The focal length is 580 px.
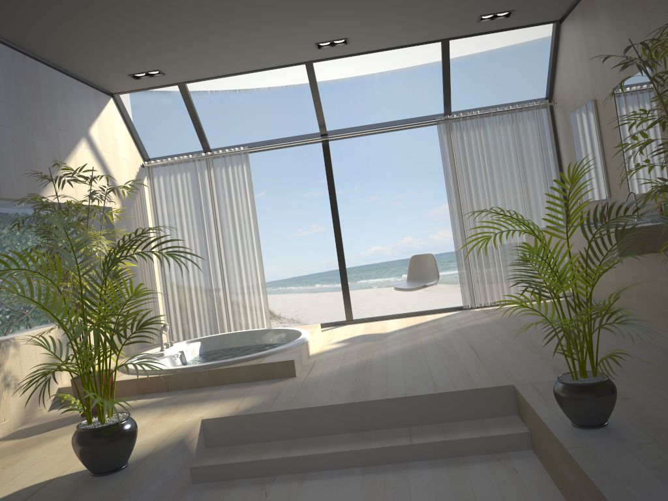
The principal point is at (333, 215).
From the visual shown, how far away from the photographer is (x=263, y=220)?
16.4 metres

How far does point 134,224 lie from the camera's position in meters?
6.08

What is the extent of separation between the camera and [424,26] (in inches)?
206

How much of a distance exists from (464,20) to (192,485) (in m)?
4.32

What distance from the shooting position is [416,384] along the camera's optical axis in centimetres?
356

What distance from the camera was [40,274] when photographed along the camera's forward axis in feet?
8.94

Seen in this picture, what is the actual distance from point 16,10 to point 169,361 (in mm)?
2996

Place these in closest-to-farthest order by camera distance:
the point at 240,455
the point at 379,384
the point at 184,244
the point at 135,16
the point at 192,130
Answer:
the point at 240,455
the point at 379,384
the point at 135,16
the point at 184,244
the point at 192,130

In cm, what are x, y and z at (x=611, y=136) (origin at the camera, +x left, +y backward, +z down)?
(-230, -478, -66)

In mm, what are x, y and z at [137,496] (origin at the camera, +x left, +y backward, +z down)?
(864, -2545, 1238)

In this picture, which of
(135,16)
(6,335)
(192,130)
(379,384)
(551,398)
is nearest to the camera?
(551,398)

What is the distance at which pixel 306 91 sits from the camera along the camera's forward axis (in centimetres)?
1680

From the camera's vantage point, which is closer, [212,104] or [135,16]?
[135,16]

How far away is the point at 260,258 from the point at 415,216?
10598 mm

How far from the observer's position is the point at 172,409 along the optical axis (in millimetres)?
3751

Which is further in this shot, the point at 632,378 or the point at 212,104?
the point at 212,104

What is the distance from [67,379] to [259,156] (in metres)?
12.4

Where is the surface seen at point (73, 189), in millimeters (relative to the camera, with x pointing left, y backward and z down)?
(2246, -4977, -227)

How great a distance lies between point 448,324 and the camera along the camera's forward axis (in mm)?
5501

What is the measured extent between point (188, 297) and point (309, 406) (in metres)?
3.39

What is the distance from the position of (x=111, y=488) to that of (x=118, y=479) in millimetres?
91

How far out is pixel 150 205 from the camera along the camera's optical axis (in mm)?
6566

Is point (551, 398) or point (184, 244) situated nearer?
point (551, 398)
